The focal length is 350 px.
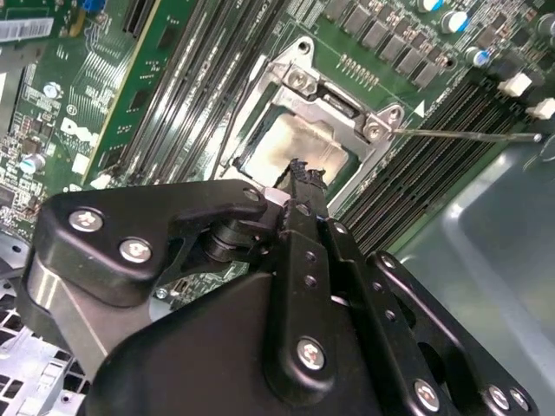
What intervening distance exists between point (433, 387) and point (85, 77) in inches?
7.29

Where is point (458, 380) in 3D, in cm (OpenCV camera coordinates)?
(4.6, 4.4, 8.6)

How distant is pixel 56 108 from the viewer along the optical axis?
0.173 metres

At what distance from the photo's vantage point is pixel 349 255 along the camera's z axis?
0.359 ft

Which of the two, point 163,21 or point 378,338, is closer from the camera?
point 378,338

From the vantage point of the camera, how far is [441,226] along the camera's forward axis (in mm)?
199

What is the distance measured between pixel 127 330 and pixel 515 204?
18.0 cm

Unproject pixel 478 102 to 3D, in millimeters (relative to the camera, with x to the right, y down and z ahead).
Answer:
(99, -51, 166)

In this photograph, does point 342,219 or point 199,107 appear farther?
point 342,219

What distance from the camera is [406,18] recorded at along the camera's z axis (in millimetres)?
150

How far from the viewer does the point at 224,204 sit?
0.101m

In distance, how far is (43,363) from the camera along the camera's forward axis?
0.753ft

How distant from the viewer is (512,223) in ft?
0.537

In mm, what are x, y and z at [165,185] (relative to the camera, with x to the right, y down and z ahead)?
(-30, -6, 94)

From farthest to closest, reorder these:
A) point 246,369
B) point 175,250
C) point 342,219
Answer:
point 342,219
point 175,250
point 246,369

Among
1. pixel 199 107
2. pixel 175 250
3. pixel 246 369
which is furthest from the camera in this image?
pixel 199 107

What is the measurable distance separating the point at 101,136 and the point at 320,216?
0.098 meters

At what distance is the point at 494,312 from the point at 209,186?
133 millimetres

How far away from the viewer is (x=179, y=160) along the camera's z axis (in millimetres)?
185

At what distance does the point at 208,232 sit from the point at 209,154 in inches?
3.37

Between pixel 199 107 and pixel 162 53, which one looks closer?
pixel 162 53

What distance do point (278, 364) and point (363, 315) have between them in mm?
33

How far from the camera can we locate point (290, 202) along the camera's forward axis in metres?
0.126
